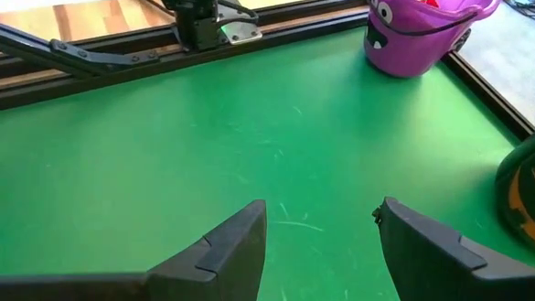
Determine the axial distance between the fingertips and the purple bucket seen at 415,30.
Approx. 30.0 centimetres
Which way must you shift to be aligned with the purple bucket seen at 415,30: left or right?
Right
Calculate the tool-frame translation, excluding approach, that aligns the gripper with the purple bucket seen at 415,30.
Right: 13.3 centimetres; up: 7.7 centimetres
